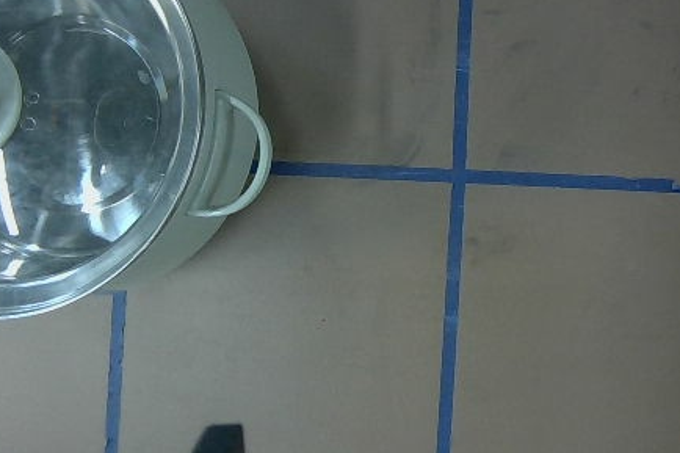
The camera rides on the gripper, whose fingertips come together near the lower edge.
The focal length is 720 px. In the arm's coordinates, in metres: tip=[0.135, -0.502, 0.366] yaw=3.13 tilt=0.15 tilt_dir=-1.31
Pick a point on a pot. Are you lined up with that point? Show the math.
Pot: at (83, 129)
Spot straight below the gripper: (447, 276)
Error right in the picture ~ -0.224 m
Error up in the picture ~ 0.101 m
Picture right, in the arm's axes = (cos(yaw), sin(yaw)) = (cos(3.13), sin(3.13)) = (-1.000, 0.012)
Picture up, in the arm's axes = (-sin(yaw), cos(yaw)) = (-0.012, -1.000)
Move = error right * picture right + error up * picture up = -0.224 * (-1.000, 0.012) + 0.101 * (-0.012, -1.000) = (0.223, -0.104) m
Target = tip + move = (0.135, -0.502) + (0.223, -0.104) = (0.358, -0.606) m
Distance to move = sqrt(0.223**2 + (-0.104)**2) = 0.246 m
Lined up (within 0.02 m)? 0.246 >= 0.02, so no
